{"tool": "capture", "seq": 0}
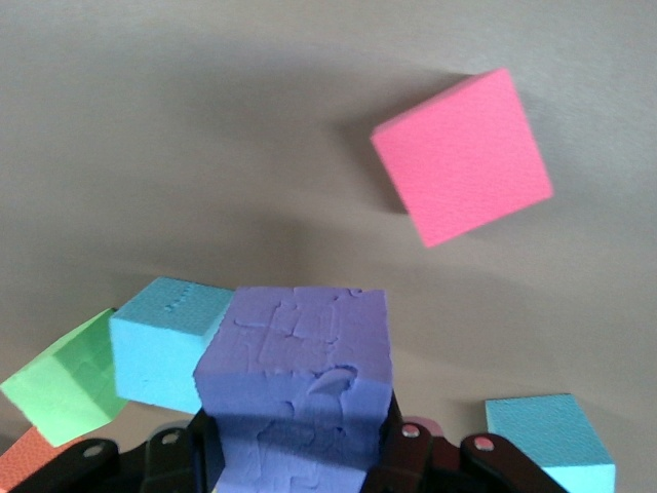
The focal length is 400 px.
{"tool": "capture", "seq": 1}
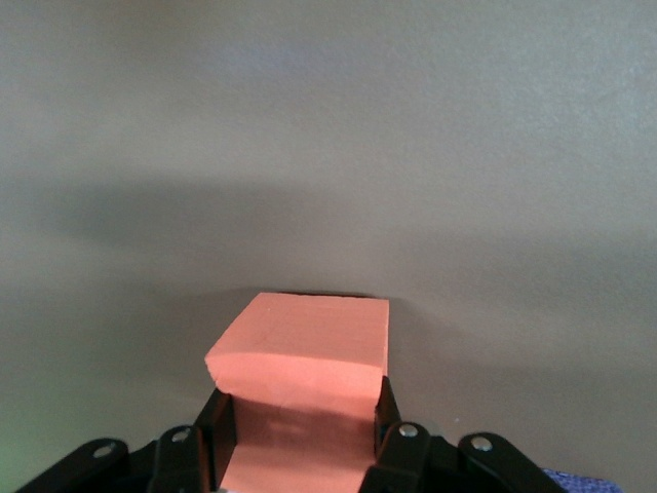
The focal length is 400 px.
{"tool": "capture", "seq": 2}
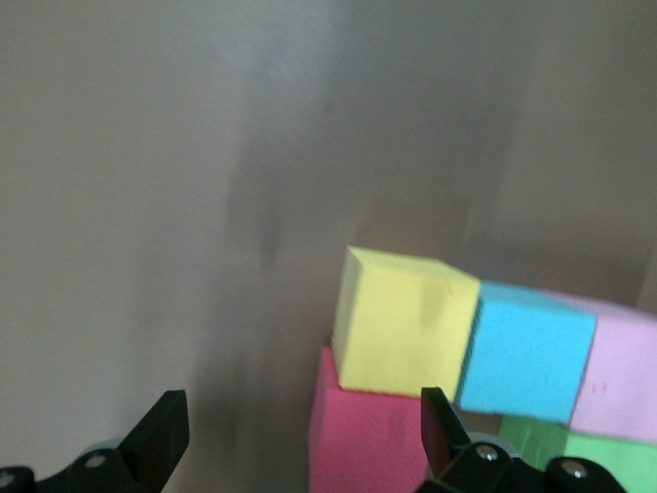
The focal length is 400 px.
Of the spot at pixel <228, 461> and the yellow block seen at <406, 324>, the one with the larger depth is the spot at pixel <228, 461>.
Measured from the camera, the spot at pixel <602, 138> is 0.248 m away.
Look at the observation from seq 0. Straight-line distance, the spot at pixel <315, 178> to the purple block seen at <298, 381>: 0.151 m.
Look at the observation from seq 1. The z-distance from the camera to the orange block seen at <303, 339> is 0.142 m.
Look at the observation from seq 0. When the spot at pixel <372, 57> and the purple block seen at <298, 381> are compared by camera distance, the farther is the spot at pixel <372, 57>.
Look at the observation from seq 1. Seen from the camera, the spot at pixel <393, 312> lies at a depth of 0.201 m.
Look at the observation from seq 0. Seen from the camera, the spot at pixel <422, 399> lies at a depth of 0.294 m.
